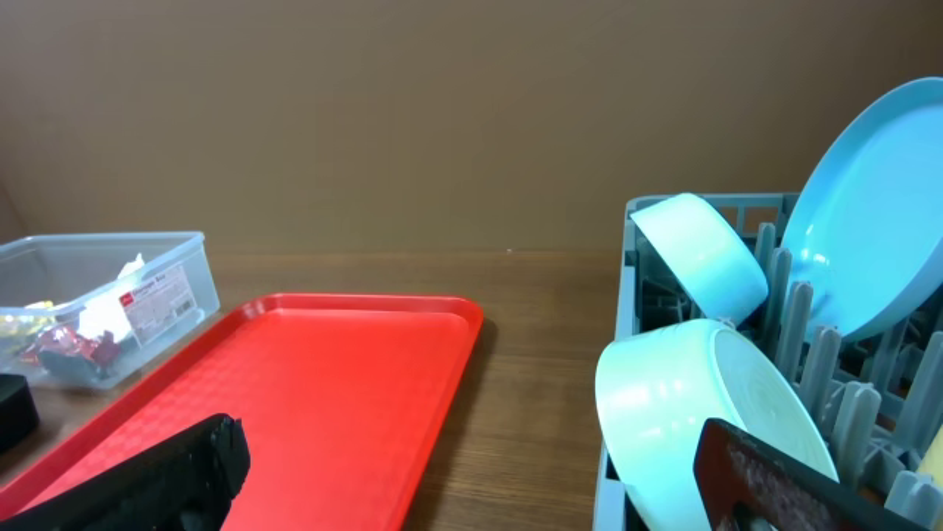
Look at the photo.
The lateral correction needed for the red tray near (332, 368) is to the left.
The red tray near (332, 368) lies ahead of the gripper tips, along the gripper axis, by 29.3 centimetres.
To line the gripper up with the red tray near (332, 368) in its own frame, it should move 12.8 centimetres to the left and 20.3 centimetres down.
